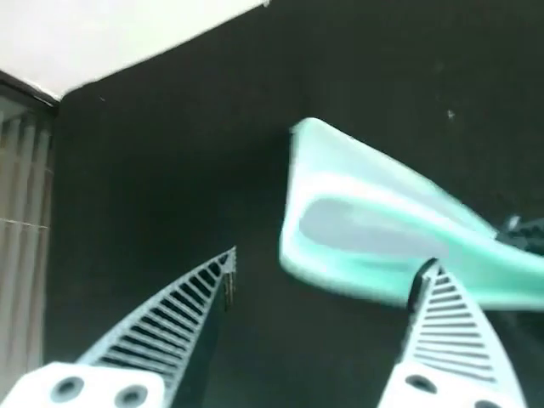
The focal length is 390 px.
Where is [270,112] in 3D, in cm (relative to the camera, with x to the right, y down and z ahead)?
(0.7, -8.4, 37.5)

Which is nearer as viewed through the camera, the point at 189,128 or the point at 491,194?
the point at 491,194

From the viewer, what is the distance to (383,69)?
339 millimetres

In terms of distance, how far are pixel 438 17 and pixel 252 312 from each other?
301mm

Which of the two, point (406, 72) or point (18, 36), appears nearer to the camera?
point (406, 72)

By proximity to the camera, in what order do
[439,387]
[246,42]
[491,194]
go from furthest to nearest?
[246,42] → [491,194] → [439,387]

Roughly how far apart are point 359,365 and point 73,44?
486mm

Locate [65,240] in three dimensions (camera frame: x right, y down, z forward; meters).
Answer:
(-0.227, 0.048, 0.447)

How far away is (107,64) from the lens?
50.8 cm

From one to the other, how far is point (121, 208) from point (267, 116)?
0.620ft

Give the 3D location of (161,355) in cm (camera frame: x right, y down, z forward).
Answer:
(-2.3, 3.5, 8.6)

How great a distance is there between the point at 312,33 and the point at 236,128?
0.12 m

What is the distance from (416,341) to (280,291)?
26.2cm

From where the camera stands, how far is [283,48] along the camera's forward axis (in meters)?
0.38

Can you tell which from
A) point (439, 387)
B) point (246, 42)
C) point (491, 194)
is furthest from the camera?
point (246, 42)

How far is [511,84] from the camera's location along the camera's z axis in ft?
0.98

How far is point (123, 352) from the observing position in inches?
3.39

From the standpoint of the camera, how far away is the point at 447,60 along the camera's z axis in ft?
1.05

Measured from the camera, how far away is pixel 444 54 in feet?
1.05

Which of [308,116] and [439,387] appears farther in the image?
[308,116]

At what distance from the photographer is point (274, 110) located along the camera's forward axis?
1.227ft

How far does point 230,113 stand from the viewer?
39.2 cm

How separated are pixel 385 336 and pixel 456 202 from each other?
0.12m
